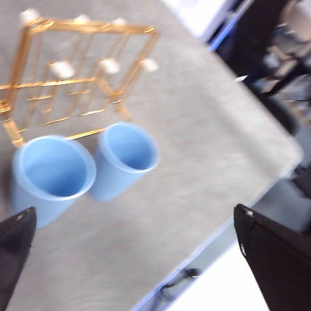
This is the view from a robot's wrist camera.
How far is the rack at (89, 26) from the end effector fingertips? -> 33.9cm in a straight line.
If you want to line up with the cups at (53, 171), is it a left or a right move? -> I'm going with left.
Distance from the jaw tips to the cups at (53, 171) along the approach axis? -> About 23.3cm.
